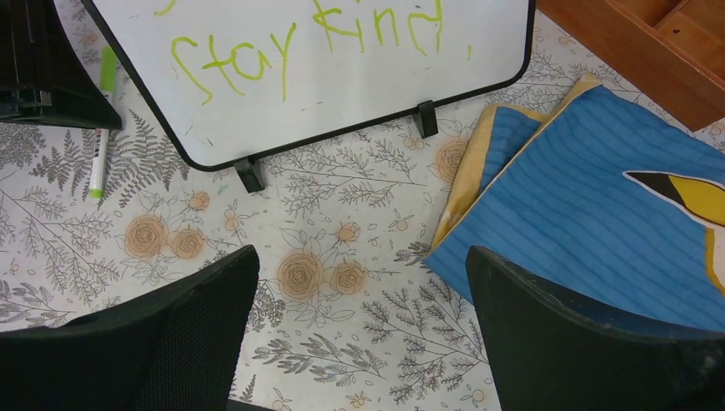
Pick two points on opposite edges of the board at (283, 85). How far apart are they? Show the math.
True span ≈ 28.9 cm
Edges: (137, 85), (507, 85)
Apparent span = 507 − 137 = 370 px
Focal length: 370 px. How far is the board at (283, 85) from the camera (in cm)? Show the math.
Distance from the camera = focal length × true span ÷ apparent span = 370 × 28.9 ÷ 370 = 28.9 cm
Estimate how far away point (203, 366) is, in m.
0.100
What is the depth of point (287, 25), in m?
0.253
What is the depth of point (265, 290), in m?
0.315
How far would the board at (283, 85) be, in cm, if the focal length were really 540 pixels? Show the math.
Distance from the camera = focal length × true span ÷ apparent span = 540 × 28.9 ÷ 370 = 42.2 cm
